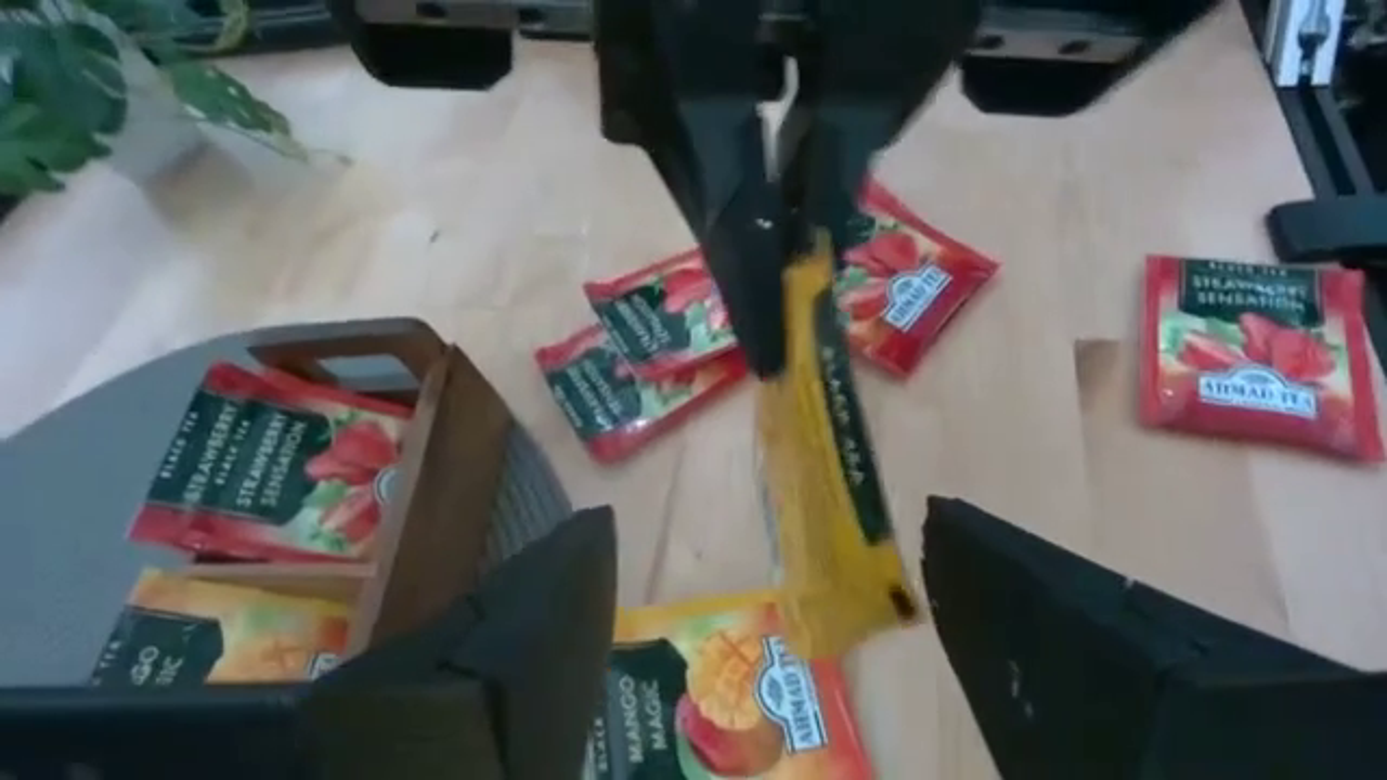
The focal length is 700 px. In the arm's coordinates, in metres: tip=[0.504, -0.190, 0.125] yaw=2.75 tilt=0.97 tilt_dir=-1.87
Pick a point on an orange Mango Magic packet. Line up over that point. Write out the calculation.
Orange Mango Magic packet: at (820, 505)
Spot straight below the gripper: (792, 691)
Gap right in the picture ≈ 0.009 m
Gap up in the picture ≈ 0.006 m
Picture right, in the arm's axes = (cos(yaw), sin(yaw)) = (cos(2.75), sin(2.75)) = (-0.924, 0.382)
Picture up, in the arm's axes = (-sin(yaw), cos(yaw)) = (-0.382, -0.924)
Move = gap right * picture right + gap up * picture up = 0.009 * (-0.924, 0.382) + 0.006 * (-0.382, -0.924) = (-0.011, -0.002) m
New position = tip + move = (0.504, -0.190) + (-0.011, -0.002) = (0.493, -0.192) m
Distance to move = sqrt((-0.011)^2 + (-0.002)^2) = 0.011 m
Already lined up (within 0.02 m)? 0.011 < 0.02, so yes
